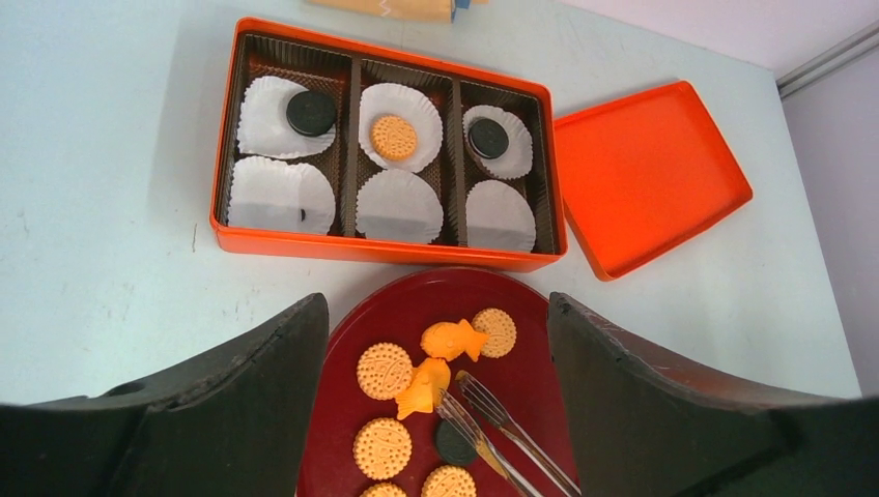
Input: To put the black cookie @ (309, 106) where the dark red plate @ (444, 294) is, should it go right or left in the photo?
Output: right
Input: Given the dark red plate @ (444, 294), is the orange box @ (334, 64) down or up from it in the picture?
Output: up
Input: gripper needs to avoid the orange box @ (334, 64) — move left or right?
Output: right
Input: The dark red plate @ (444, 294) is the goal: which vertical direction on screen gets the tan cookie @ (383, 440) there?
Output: up
